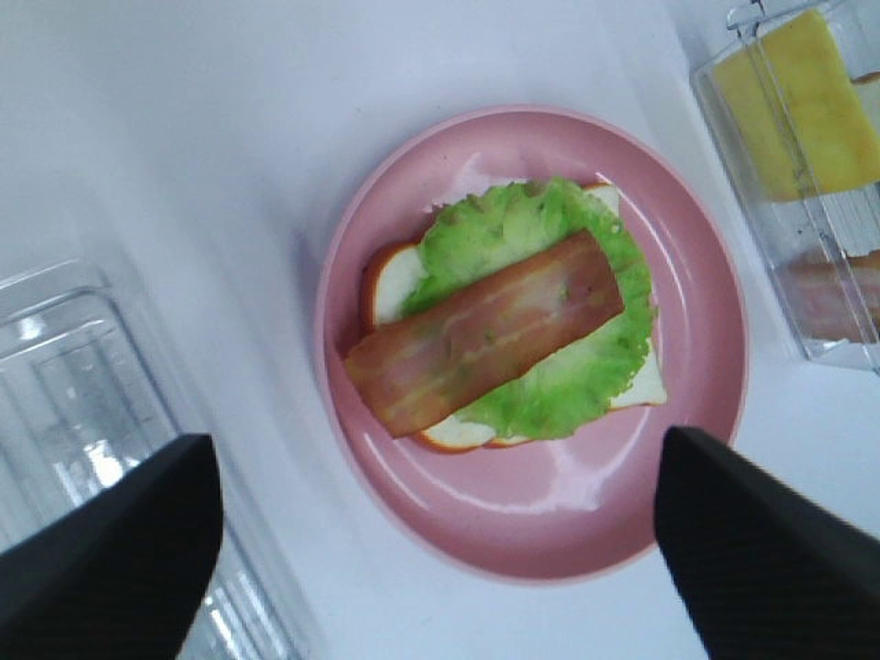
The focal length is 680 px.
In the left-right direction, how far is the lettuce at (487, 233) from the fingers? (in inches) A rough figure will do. 1 in right
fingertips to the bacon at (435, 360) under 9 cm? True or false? False
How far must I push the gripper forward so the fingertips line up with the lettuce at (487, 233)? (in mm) 181 mm
